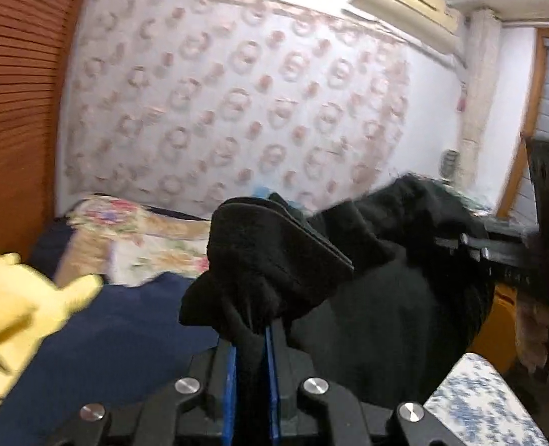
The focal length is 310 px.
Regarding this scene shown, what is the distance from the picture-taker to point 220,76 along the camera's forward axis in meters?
1.760

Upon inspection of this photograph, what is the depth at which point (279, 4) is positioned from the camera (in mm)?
1631

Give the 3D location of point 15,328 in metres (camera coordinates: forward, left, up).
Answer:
(0.329, 0.390, -0.153)

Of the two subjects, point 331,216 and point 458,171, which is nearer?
point 331,216

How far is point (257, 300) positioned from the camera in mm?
107

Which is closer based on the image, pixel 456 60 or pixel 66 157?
pixel 66 157

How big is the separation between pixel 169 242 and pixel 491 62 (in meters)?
2.403

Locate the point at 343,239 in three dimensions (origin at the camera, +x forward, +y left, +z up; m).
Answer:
(0.194, -0.044, -0.010)

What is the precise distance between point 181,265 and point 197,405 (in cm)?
101.9

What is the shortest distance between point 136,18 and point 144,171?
1021mm

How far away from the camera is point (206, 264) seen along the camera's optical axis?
3.595 ft

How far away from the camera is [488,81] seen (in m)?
1.678

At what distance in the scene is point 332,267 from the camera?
116mm

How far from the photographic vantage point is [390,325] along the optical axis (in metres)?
0.174

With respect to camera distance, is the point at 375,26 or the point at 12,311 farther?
the point at 375,26

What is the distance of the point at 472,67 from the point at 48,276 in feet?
8.783

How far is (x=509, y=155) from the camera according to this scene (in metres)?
1.623

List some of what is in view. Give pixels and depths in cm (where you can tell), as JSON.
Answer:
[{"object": "dark blue blanket", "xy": [105, 354]}, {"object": "small black garment", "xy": [383, 314], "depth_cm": 17.6}]
